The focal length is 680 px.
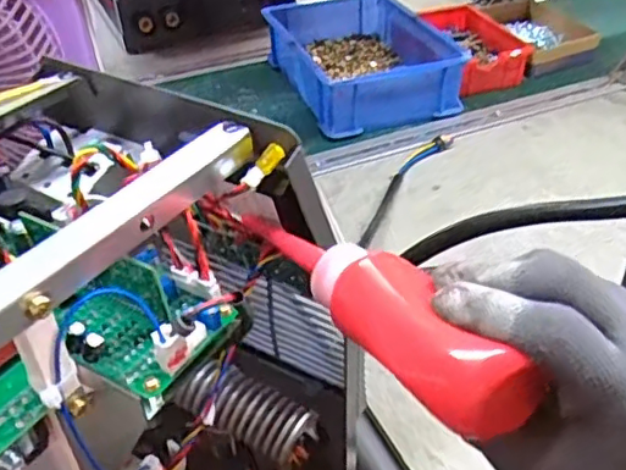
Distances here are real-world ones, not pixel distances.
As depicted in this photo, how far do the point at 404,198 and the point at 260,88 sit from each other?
358mm

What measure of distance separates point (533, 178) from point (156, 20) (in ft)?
2.222

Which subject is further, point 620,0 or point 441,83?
point 620,0

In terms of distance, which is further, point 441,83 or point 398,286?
point 441,83

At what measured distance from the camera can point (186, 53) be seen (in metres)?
1.137

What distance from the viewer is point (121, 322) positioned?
0.965 feet

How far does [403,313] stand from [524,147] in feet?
2.166

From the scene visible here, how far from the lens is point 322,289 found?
0.284m

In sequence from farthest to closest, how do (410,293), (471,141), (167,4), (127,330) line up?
(167,4)
(471,141)
(127,330)
(410,293)

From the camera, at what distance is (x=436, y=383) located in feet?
0.768

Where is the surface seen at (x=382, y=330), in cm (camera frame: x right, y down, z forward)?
(2.6, 3.5, 25.3)

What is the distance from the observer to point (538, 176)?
80.2 centimetres

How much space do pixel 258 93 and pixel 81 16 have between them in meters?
0.337

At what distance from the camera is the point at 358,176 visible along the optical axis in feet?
2.624

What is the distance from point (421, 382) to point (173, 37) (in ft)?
3.404

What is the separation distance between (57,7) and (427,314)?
2.008 feet

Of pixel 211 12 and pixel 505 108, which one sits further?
pixel 211 12

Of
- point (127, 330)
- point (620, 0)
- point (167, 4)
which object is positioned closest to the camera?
point (127, 330)

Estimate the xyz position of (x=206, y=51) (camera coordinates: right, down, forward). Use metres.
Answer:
(-0.176, -0.303, 1.133)

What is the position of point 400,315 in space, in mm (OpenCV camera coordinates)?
(33, 30, 253)

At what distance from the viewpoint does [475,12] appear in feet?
3.510

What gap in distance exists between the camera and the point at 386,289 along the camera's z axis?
264 mm

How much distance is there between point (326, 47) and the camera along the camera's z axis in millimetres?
1065
